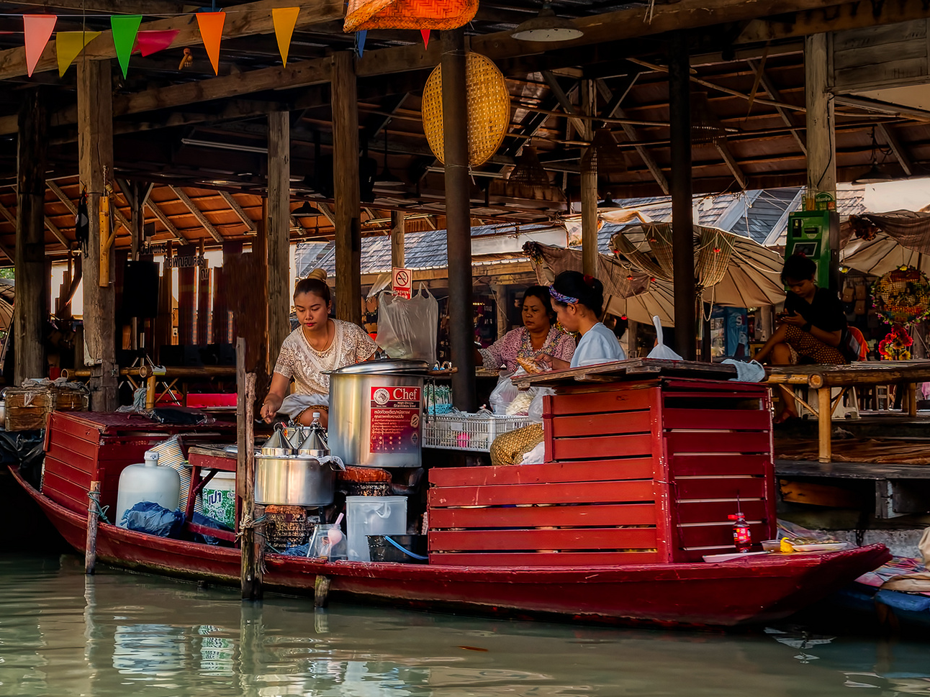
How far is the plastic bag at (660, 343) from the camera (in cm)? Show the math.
Opposite edges: (656, 315), (656, 358)
Physical size ≈ 21.7 cm
Apparent size = 358 − 315 = 43 px
Focal length ≈ 1210 px
Distance from the camera = focal length × physical size ÷ apparent size = 1210 × 21.7 ÷ 43 = 610.6 cm
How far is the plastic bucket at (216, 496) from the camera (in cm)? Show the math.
Opposite edges: (228, 471), (228, 528)
Physical size ≈ 36.2 cm
Apparent size = 528 − 471 = 57 px
Distance from the camera = focal length × physical size ÷ apparent size = 1210 × 36.2 ÷ 57 = 768.5 cm
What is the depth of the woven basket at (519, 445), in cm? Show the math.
Opposite edges: (490, 454), (543, 437)
Physical size ≈ 30.4 cm
Apparent size = √((543 − 490)² + (454 − 437)²) = 56 px
Distance from the camera = focal length × physical size ÷ apparent size = 1210 × 30.4 ÷ 56 = 656.9 cm
